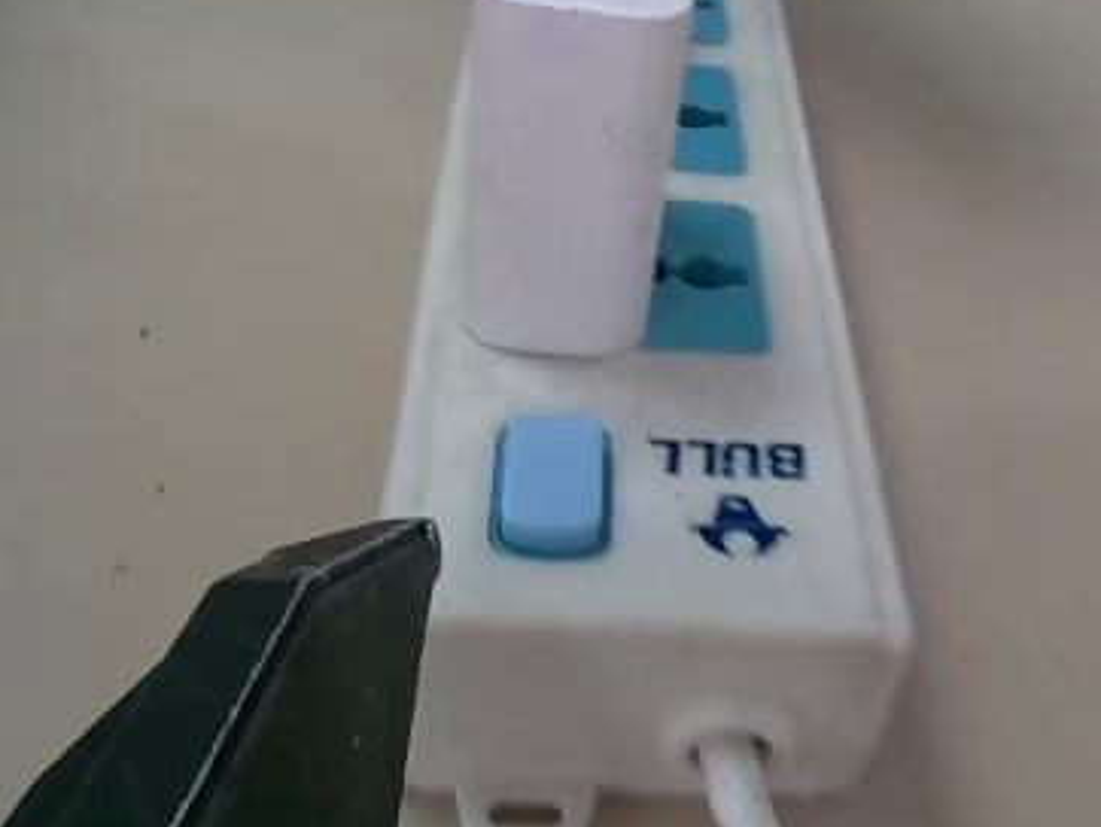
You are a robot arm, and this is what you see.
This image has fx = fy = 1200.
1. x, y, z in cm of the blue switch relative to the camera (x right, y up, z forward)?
(-1.8, -0.5, 13.2)
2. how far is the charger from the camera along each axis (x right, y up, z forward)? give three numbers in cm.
(-1.5, 3.5, 12.7)
